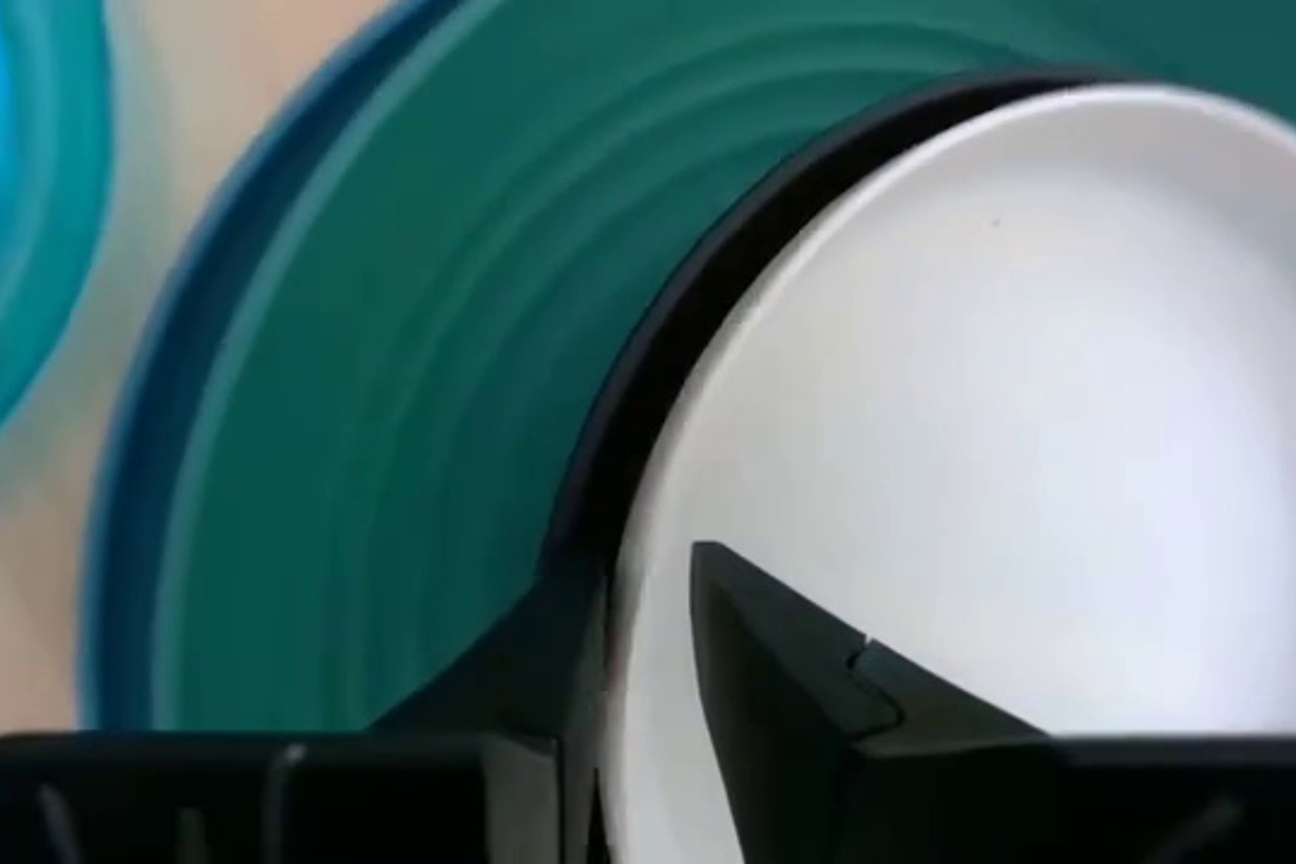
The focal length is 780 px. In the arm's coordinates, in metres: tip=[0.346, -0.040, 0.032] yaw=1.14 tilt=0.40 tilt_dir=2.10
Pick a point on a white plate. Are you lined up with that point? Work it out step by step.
White plate: pixel (1006, 433)
Spot straight below the gripper: (649, 562)
Gap right in the picture ~ 0.075 m
Gap up in the picture ~ 0.018 m
Picture right, in the arm's axes = (cos(yaw), sin(yaw)) = (cos(1.14), sin(1.14)) = (0.418, 0.909)
Picture up, in the arm's axes = (-sin(yaw), cos(yaw)) = (-0.909, 0.418)
Move = gap right * picture right + gap up * picture up = 0.075 * (0.418, 0.909) + 0.018 * (-0.909, 0.418) = (0.015, 0.076) m
Target = tip + move = (0.346, -0.040) + (0.015, 0.076) = (0.361, 0.036) m
Length of the move = sqrt(0.015**2 + 0.076**2) = 0.077 m
Lined up (within 0.02 m)? 0.077 >= 0.02, so no
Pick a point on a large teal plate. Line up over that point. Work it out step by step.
Large teal plate: pixel (579, 121)
Spot straight below the gripper: (649, 562)
Gap right in the picture ~ -0.003 m
Gap up in the picture ~ 0.074 m
Picture right, in the arm's axes = (cos(yaw), sin(yaw)) = (cos(1.14), sin(1.14)) = (0.418, 0.909)
Picture up, in the arm's axes = (-sin(yaw), cos(yaw)) = (-0.909, 0.418)
Move = gap right * picture right + gap up * picture up = -0.003 * (0.418, 0.909) + 0.074 * (-0.909, 0.418) = (-0.069, 0.028) m
Target = tip + move = (0.346, -0.040) + (-0.069, 0.028) = (0.277, -0.012) m
Length of the move = sqrt((-0.069)**2 + 0.028**2) = 0.074 m
Lined up before the move (within 0.02 m)? 0.074 >= 0.02, so no
